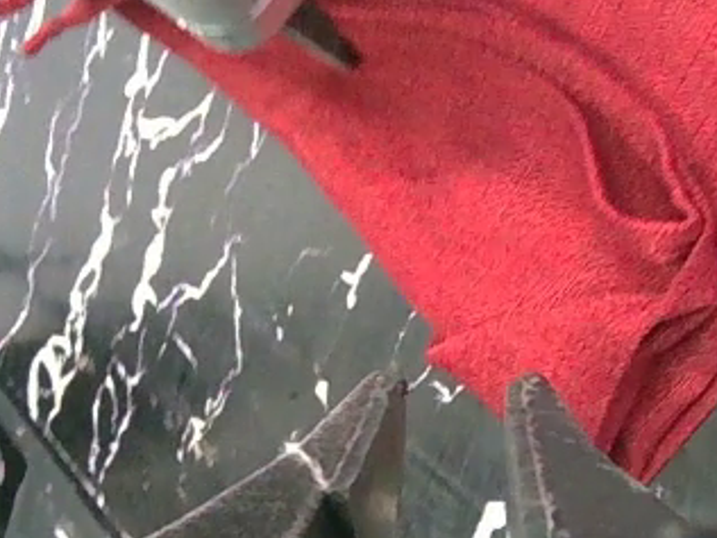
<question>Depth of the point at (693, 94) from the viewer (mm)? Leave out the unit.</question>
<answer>204</answer>
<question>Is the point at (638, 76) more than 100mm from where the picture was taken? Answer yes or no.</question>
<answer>yes</answer>
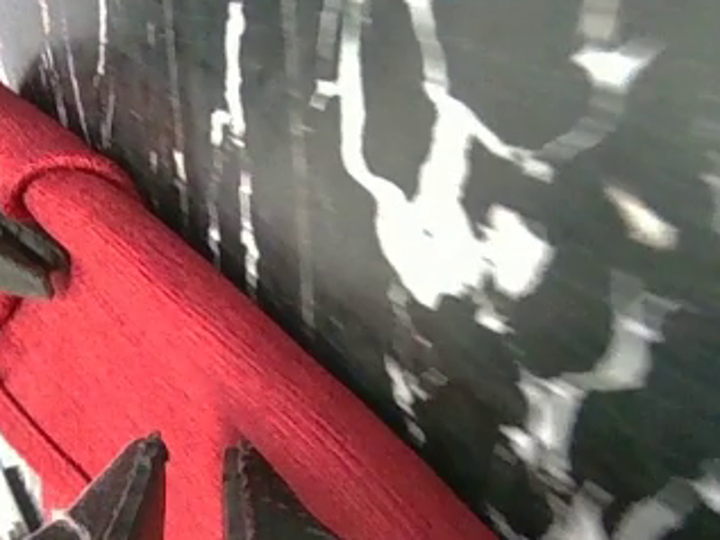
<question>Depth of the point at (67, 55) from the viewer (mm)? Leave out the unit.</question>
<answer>191</answer>
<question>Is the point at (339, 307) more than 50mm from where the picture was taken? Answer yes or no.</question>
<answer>yes</answer>
